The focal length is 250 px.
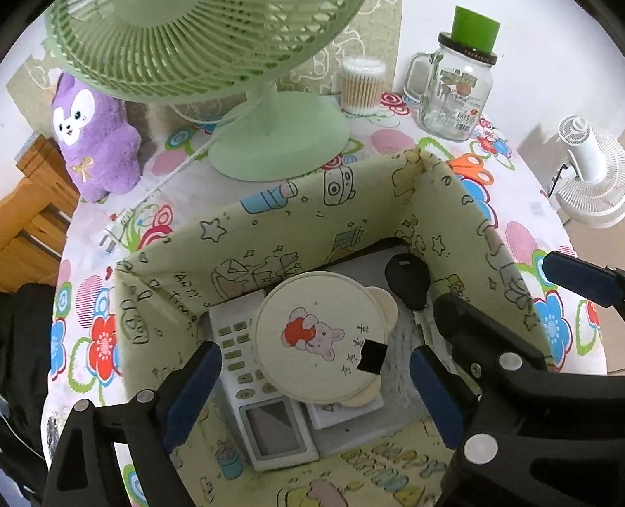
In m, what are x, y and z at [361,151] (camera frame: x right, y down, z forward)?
(0.055, -0.116, 0.269)

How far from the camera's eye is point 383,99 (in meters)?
0.331

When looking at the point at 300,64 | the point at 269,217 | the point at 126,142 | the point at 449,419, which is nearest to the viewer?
the point at 449,419

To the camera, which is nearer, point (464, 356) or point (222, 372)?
point (464, 356)

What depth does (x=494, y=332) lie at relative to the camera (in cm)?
5.9

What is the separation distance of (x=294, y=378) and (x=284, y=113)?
0.915ft

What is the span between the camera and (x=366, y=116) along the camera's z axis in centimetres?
30.5

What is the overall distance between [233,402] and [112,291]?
0.189 m

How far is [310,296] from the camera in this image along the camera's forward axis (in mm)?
134

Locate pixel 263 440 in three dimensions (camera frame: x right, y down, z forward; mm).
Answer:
(-32, 117, 126)

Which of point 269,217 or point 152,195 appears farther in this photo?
point 152,195

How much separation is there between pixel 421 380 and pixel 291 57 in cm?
20.0

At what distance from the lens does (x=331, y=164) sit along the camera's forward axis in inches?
10.30

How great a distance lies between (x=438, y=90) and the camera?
0.229m

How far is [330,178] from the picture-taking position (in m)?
0.122

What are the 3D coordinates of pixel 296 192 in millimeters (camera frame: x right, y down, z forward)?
(-8, -30, 120)

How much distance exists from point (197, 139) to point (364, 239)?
0.283 meters

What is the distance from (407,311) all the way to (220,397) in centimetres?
14.0

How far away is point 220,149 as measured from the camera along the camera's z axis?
0.268 m

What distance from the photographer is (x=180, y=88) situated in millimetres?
128

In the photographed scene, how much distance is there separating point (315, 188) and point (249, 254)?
2.00 inches

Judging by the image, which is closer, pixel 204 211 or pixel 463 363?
pixel 463 363

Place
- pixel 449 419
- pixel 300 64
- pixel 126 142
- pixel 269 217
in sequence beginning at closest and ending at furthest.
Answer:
1. pixel 449 419
2. pixel 269 217
3. pixel 300 64
4. pixel 126 142
